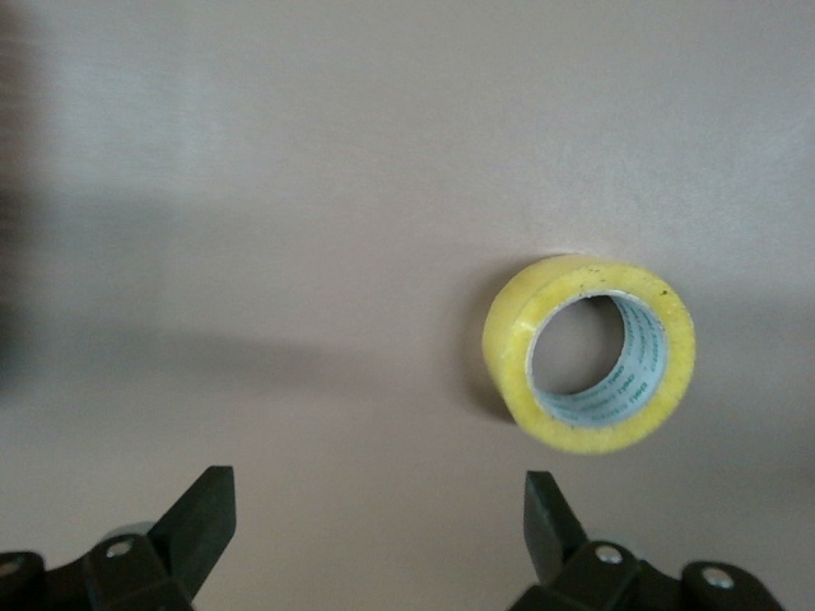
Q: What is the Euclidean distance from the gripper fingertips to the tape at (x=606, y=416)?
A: 17.8 cm
